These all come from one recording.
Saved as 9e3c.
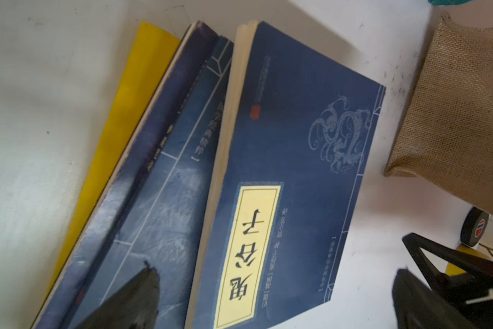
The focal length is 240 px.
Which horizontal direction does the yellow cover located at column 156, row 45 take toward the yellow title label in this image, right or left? right
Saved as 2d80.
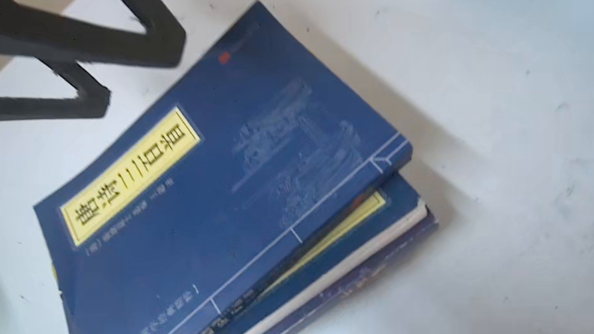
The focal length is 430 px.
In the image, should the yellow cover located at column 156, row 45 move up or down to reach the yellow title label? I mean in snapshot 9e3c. down
